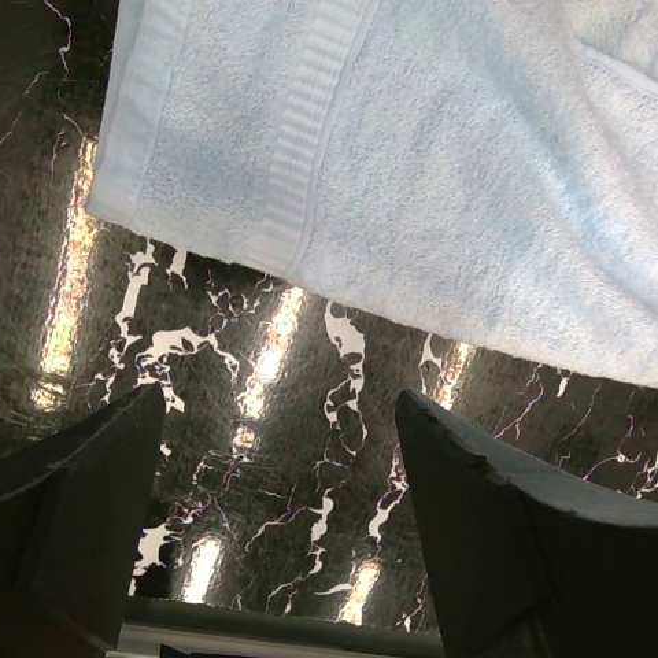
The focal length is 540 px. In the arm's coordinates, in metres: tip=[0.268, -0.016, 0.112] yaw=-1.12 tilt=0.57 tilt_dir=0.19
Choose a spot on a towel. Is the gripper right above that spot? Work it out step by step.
Towel: pixel (481, 172)
Where the gripper would land: (246, 306)
Error right in the picture ≈ 0.102 m
Error up in the picture ≈ 0.061 m
Picture right, in the arm's axes = (cos(yaw), sin(yaw)) = (cos(-1.12), sin(-1.12)) = (0.436, -0.900)
Picture up, in the arm's axes = (-sin(yaw), cos(yaw)) = (0.900, 0.436)
Move = error right × picture right + error up × picture up = 0.102 × (0.436, -0.900) + 0.061 × (0.900, 0.436) = (0.099, -0.065) m
Goal = tip + move = (0.268, -0.016) + (0.099, -0.065) = (0.367, -0.081) m
Distance to move = √(0.099² + (-0.065)²) = 0.118 m
Lined up (within 0.02 m)? 0.118 ≥ 0.02, so no
